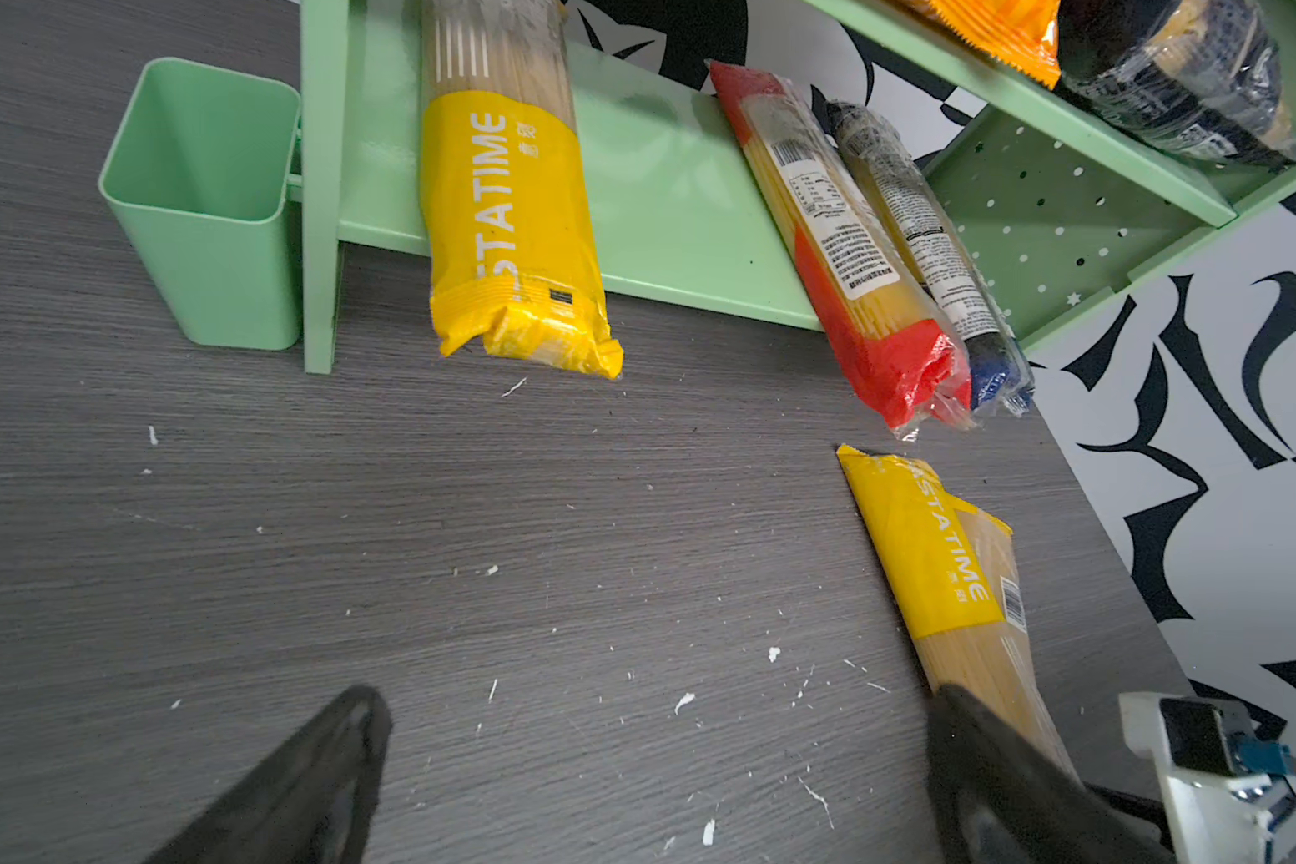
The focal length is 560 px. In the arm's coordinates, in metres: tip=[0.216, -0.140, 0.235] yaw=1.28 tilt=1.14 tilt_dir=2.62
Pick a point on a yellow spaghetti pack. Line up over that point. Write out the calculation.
Yellow spaghetti pack: pixel (520, 292)
Spot straight below the gripper: (433, 793)
Gap right in the picture ≈ -0.021 m, after correcting for the viewing angle (in raw pixels, the point is right of the landing spot)
Gap up in the picture ≈ 0.144 m
Picture right, in the arm's axes = (cos(yaw), sin(yaw)) = (cos(1.28), sin(1.28)) = (0.287, 0.958)
Picture up, in the arm's axes = (-sin(yaw), cos(yaw)) = (-0.958, 0.287)
Move = gap right × picture right + gap up × picture up = -0.021 × (0.287, 0.958) + 0.144 × (-0.958, 0.287) = (-0.144, 0.021) m
Target = tip + move = (0.216, -0.140) + (-0.144, 0.021) = (0.072, -0.119) m
Distance to move = √((-0.144)² + 0.021²) = 0.146 m
Lined up before moving (within 0.02 m)? 0.146 ≥ 0.02, so no
